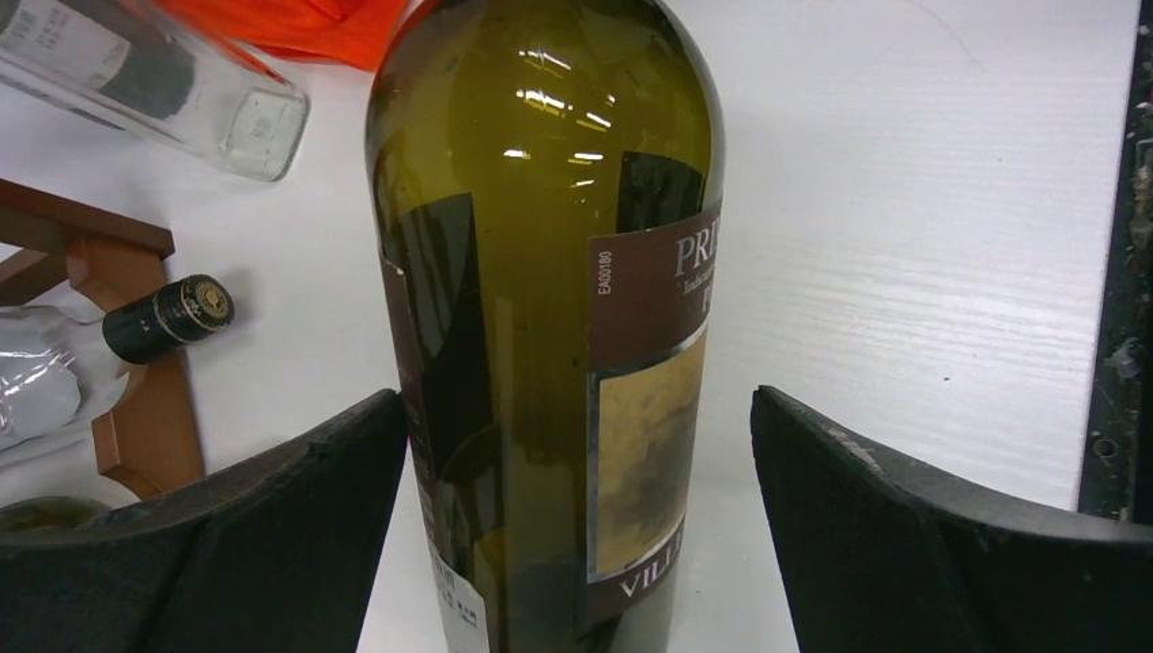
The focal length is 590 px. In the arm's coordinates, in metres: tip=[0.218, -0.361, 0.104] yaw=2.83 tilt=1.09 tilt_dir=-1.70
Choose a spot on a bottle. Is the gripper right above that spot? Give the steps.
Bottle: pixel (545, 139)
Going straight down, the gripper lands at: (578, 402)
Gap right in the picture ≈ 0.017 m (measured in the arm's xy plane; from this camera angle, the point appears left of the landing spot)
Gap up in the picture ≈ 0.038 m
Picture right, in the arm's axes = (cos(yaw), sin(yaw)) = (cos(2.83), sin(2.83)) = (-0.952, 0.307)
Picture up, in the arm's axes = (-sin(yaw), cos(yaw)) = (-0.307, -0.952)
Move = gap right × picture right + gap up × picture up = 0.017 × (-0.952, 0.307) + 0.038 × (-0.307, -0.952) = (-0.028, -0.031) m
Target = tip + move = (0.218, -0.361) + (-0.028, -0.031) = (0.190, -0.392) m
Distance to move = √((-0.028)² + (-0.031)²) = 0.042 m
Lined up (within 0.02 m)? 0.042 ≥ 0.02, so no
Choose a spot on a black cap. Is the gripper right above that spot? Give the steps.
Black cap: pixel (185, 312)
Going straight down, the gripper lands at: (578, 402)
Gap right in the picture ≈ -0.205 m
Gap up in the picture ≈ 0.047 m
Picture right, in the arm's axes = (cos(yaw), sin(yaw)) = (cos(2.83), sin(2.83)) = (-0.952, 0.307)
Picture up, in the arm's axes = (-sin(yaw), cos(yaw)) = (-0.307, -0.952)
Move = gap right × picture right + gap up × picture up = -0.205 × (-0.952, 0.307) + 0.047 × (-0.307, -0.952) = (0.181, -0.108) m
Target = tip + move = (0.218, -0.361) + (0.181, -0.108) = (0.399, -0.469) m
Distance to move = √(0.181² + (-0.108)²) = 0.211 m
Lined up (within 0.02 m)? 0.211 ≥ 0.02, so no
